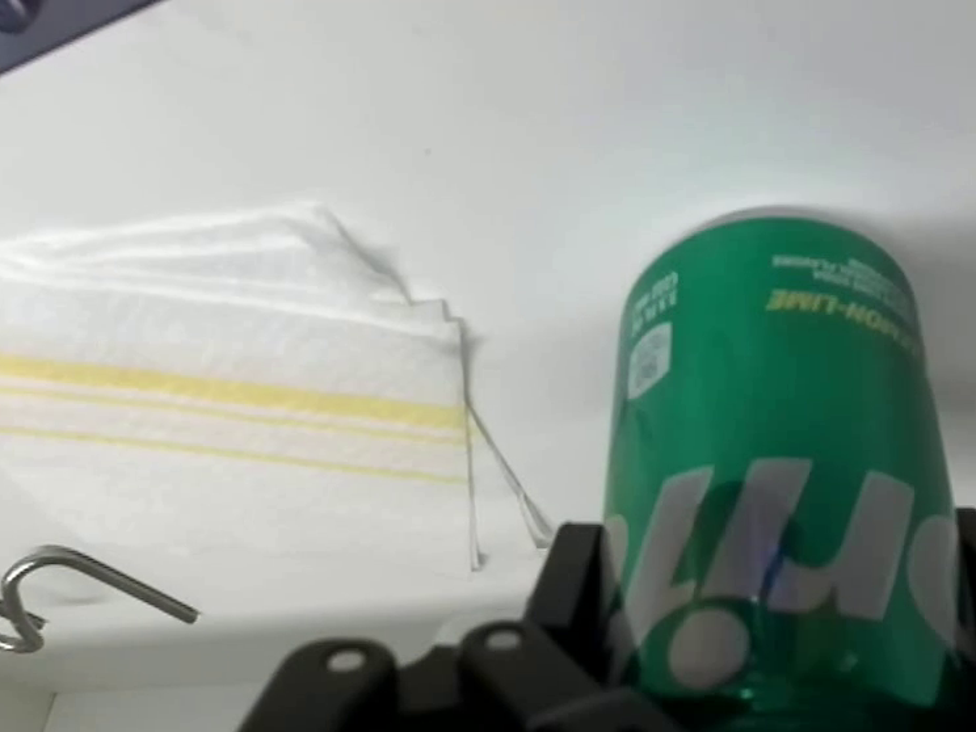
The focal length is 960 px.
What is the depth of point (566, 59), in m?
0.15
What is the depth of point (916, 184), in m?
0.16
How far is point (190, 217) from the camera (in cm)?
18.6
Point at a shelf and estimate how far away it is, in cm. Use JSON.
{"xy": [474, 118], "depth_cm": 15.9}
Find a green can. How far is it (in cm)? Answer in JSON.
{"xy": [774, 379], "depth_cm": 14.8}
